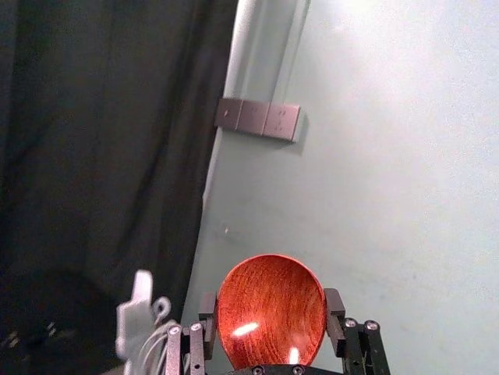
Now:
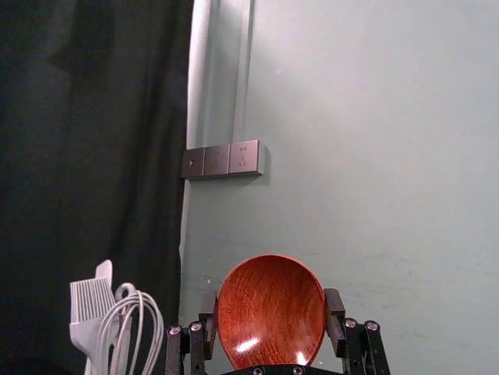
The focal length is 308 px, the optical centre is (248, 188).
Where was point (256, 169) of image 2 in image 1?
[291, 137]
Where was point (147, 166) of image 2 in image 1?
[182, 109]
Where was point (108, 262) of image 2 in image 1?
[148, 274]
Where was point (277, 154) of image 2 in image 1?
[315, 125]
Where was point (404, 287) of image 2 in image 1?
[404, 287]
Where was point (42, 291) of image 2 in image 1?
[79, 218]
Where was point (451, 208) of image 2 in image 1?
[475, 230]
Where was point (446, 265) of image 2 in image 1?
[450, 279]
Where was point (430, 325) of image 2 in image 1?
[417, 324]
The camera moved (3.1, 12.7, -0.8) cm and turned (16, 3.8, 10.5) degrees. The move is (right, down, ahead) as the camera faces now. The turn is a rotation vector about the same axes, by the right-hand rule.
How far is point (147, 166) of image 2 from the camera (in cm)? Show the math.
Same point in image 1: (182, 109)
Lens distortion: small
Without the rotation = (182, 109) rotated by (-16, -3.8, -10.5) degrees = (157, 211)
Shift in y = 211 - 166 = 45 px
Pixels from centre = 211 - 188 = 23 px
Depth = (focal length * move down - pixels from centre * move ahead) / shift = (308 * 12.7 - 23 * (-0.8)) / 45 = (3911.6 - (-18.4)) / 45 = 3930 / 45 = 87.3 cm
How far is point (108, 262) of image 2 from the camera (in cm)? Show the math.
Same point in image 1: (148, 274)
Lens distortion: small
Without the rotation = (148, 274) rotated by (-16, -3.8, -10.5) degrees = (138, 404)
Shift in y = 404 - 262 = 142 px
Pixels from centre = 404 - 188 = 216 px
Depth = (focal length * move down - pixels from centre * move ahead) / shift = (308 * 12.7 - 216 * (-0.8)) / 142 = (3911.6 - (-172.8)) / 142 = 4084.4 / 142 = 28.8 cm
